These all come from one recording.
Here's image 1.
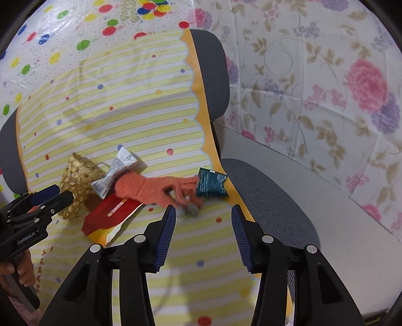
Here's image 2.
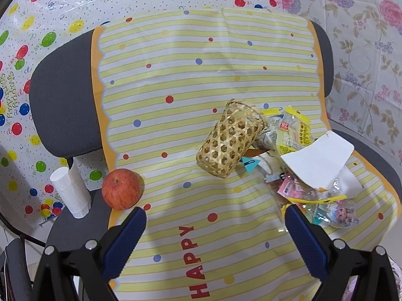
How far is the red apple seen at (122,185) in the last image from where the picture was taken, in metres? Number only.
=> 0.263
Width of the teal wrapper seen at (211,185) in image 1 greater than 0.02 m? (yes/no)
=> yes
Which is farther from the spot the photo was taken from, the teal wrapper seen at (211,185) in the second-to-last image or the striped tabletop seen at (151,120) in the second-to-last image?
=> striped tabletop
